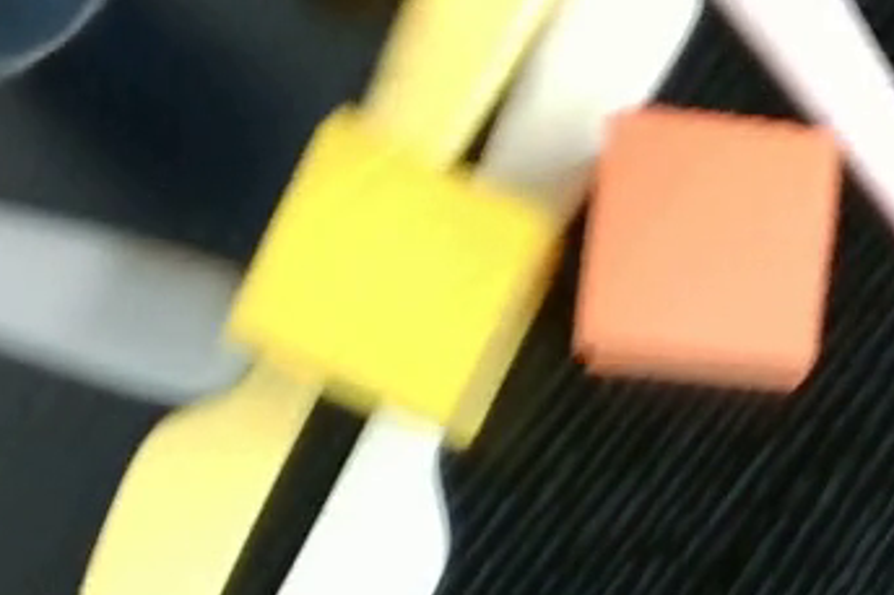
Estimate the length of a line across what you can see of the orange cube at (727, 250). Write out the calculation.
Physical span: about 3.9 cm
Opposite edges: (584, 235), (829, 262)
Span in pixels = sqrt((829 - 584)^2 + (262 - 235)^2) = 246 px
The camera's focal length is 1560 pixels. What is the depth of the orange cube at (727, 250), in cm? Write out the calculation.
Distance = focal length * physical span / span in pixels = 1560 * 3.9 / 246 = 24.7 cm
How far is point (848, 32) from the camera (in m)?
0.277
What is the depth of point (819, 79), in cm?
27.7
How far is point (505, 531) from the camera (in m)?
0.274
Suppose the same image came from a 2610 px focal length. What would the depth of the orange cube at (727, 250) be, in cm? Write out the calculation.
Distance = focal length * physical span / span in pixels = 2610 * 3.9 / 246 = 41.4 cm
